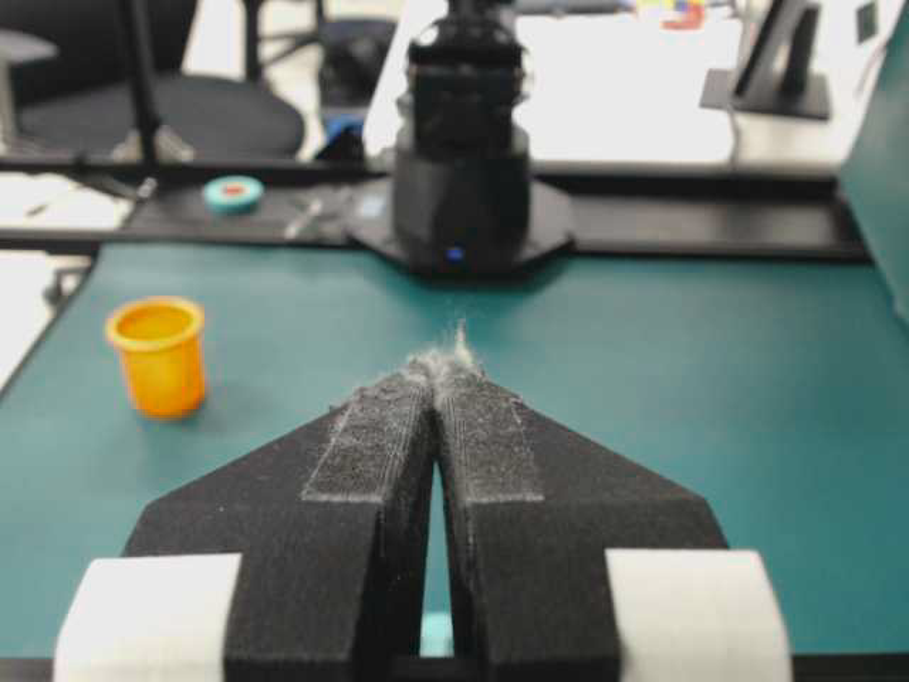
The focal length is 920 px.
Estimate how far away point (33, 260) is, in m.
0.82
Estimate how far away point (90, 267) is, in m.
0.77
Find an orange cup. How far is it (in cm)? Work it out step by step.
Location: (156, 333)
Opposite edges: (121, 358), (202, 356)
Size in the image = √((202 − 121)² + (358 − 356)²) = 81 px
Actual size ≈ 5.0 cm
Distance from the camera = focal length × actual size / size in the image = 920 × 5.0 / 81 = 56.8 cm
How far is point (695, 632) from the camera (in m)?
0.08
